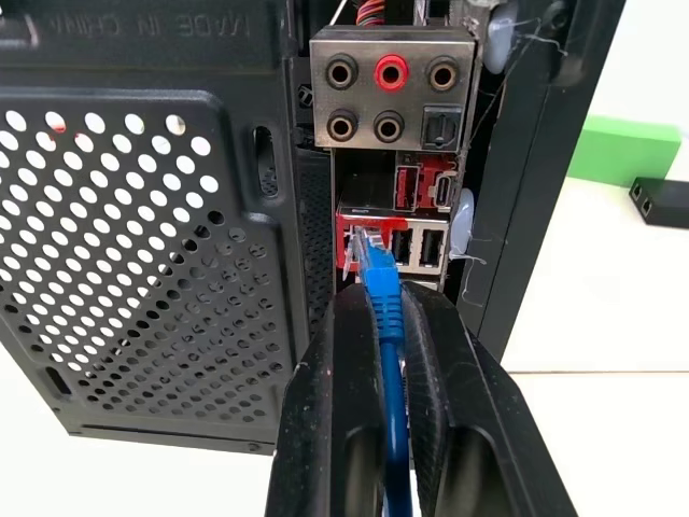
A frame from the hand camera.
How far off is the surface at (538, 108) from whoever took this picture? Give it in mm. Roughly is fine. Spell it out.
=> seventy-nine millimetres
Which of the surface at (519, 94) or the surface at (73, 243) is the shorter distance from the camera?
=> the surface at (519, 94)
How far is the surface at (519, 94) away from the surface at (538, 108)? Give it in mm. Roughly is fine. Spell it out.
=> five millimetres
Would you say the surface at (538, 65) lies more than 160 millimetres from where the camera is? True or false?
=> false
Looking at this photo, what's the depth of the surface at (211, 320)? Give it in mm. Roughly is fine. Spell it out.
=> one hundred twenty-four millimetres
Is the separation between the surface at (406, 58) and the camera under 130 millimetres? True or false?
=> true
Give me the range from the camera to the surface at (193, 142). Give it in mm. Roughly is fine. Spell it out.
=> ninety-one millimetres
